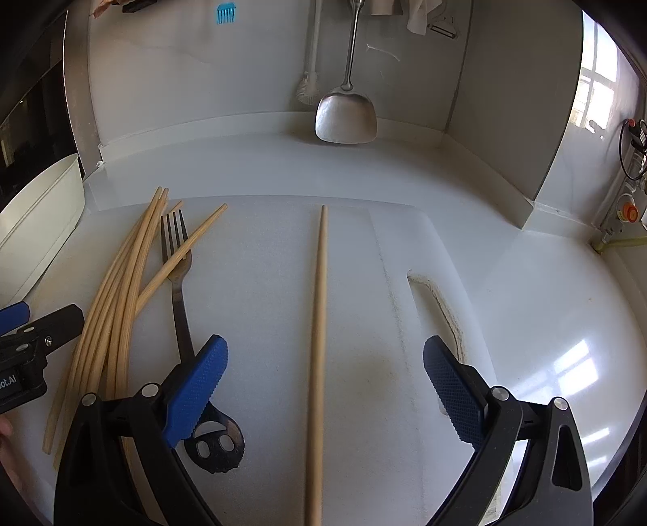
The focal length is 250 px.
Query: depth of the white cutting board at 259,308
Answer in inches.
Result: 5.5 in
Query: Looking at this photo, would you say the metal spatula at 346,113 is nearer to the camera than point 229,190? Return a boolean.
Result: false
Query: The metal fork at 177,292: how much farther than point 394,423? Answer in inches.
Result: 1.4 in
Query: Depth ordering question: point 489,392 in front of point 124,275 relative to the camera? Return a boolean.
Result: true
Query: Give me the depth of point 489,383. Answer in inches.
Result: 4.6 in
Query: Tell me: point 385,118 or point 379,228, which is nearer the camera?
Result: point 379,228
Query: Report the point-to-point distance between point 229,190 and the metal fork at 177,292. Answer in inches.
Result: 5.6 in
